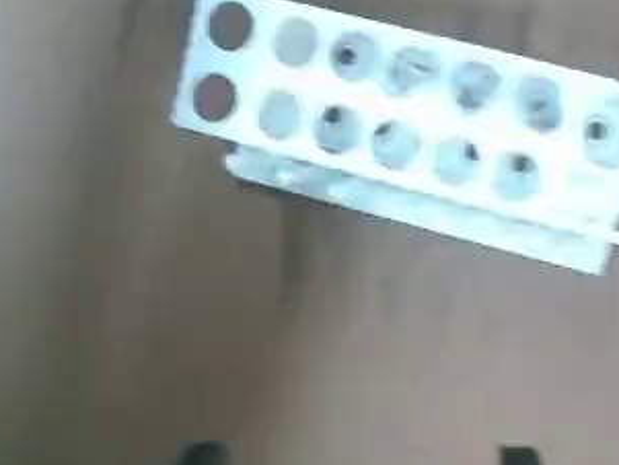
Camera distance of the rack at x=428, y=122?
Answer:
355 millimetres
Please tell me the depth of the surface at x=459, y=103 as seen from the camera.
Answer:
350 millimetres
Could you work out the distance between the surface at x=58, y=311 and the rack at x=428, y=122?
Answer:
284 millimetres
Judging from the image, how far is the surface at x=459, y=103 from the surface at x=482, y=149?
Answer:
23 millimetres
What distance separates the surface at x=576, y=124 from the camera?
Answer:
336 millimetres
